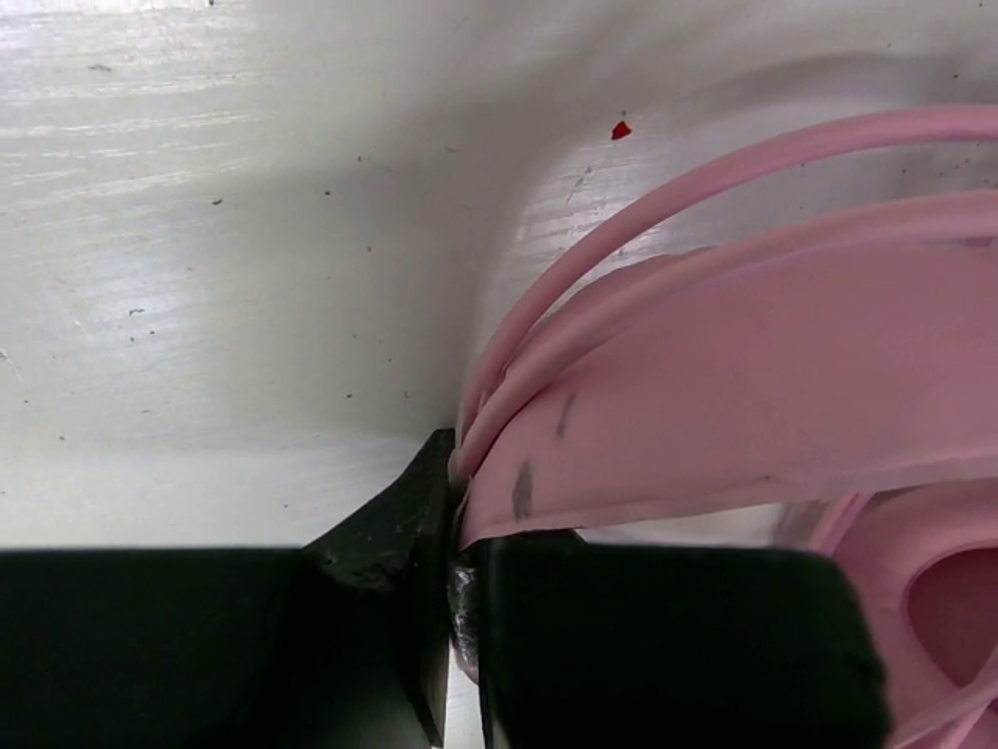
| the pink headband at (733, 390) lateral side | Right |
